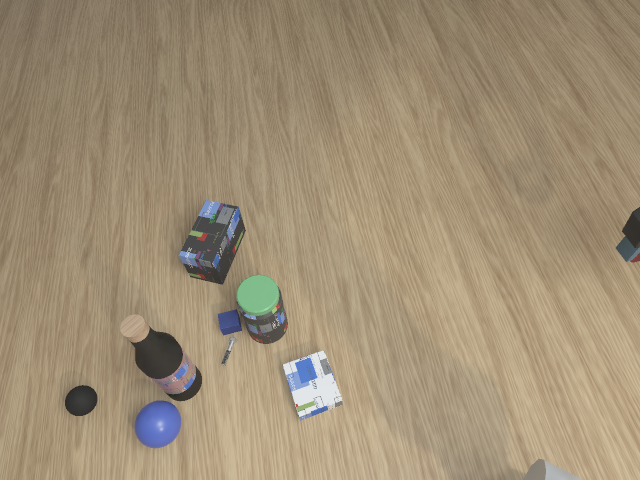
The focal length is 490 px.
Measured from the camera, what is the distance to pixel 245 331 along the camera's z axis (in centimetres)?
84.3

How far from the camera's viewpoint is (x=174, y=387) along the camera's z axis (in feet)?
2.381

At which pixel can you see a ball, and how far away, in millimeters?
(158, 424), 703 millimeters

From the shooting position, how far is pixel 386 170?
40.34 inches

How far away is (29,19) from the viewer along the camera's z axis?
1373 millimetres

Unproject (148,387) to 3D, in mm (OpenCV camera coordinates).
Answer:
(-276, 238, 798)

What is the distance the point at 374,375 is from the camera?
79.3 cm

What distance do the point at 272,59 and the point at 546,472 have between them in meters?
1.066

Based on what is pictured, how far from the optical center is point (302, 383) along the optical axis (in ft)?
2.500

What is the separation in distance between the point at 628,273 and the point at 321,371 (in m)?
0.571

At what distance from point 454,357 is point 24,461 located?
2.233 ft

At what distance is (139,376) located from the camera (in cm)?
80.8

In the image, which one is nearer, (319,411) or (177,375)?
(177,375)

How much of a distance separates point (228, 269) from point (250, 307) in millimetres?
193

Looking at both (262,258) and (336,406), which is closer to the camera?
(336,406)

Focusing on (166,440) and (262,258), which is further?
(262,258)

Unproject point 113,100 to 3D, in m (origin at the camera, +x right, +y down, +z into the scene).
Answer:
(-0.491, -0.332, 1.176)

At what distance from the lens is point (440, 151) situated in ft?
3.435
